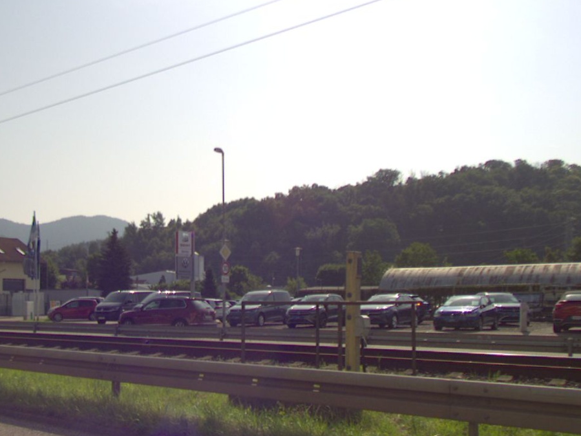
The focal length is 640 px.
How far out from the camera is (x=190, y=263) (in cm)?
3442

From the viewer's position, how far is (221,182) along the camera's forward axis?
1155 inches

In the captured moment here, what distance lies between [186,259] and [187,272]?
61 cm

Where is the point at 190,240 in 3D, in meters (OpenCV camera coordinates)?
(-5.38, 1.14, 34.64)

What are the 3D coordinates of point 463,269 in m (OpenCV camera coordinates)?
(18.36, 5.68, 75.79)

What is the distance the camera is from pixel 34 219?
128ft

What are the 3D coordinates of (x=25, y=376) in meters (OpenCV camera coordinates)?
(-4.01, 2.32, 9.13)

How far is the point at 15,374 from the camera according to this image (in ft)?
31.8

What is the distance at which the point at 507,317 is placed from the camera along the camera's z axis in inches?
1256

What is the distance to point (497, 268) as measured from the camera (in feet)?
243

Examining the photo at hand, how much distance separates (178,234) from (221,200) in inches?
213

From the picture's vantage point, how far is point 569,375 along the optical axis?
9127 millimetres

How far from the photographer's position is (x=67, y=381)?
30.2ft

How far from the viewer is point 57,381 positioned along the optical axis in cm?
926
